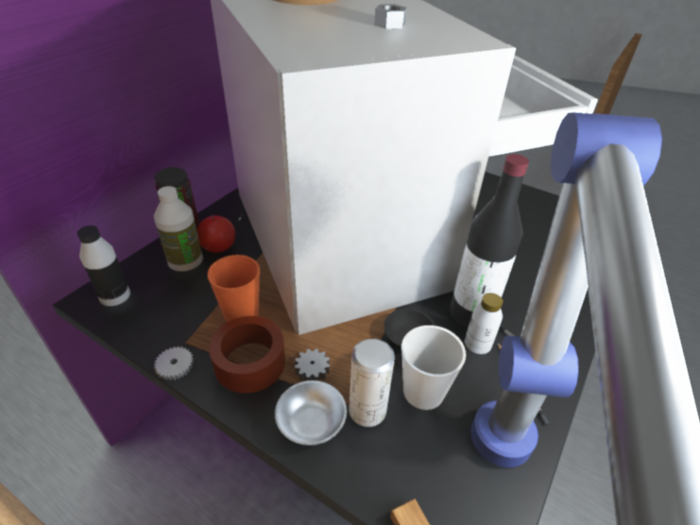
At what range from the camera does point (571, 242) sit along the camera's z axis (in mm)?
450

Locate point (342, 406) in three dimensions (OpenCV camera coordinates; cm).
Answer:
(-1.1, 20.0, 65.7)

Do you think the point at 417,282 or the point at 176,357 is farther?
the point at 417,282

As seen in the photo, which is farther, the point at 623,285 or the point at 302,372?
the point at 302,372

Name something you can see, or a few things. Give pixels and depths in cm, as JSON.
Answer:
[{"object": "bottle", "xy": [102, 267], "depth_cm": 76.5}, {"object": "bowl", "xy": [311, 413], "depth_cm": 67.3}]

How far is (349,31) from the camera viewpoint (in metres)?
0.618

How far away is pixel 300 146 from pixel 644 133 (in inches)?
13.70

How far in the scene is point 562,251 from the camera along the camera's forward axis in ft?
1.503

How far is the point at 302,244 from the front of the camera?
659 mm

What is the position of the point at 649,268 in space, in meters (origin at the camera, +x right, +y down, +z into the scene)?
(0.203, 0.004, 0.322)

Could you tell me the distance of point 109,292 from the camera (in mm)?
799

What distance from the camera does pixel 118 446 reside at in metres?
1.266

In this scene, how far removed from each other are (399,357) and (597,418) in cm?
93.6

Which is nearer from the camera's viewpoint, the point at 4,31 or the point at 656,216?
the point at 4,31

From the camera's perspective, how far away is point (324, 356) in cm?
73.3

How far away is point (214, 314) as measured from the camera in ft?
2.650

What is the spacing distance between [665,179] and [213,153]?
2.289 meters

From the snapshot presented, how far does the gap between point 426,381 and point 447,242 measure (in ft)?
0.816
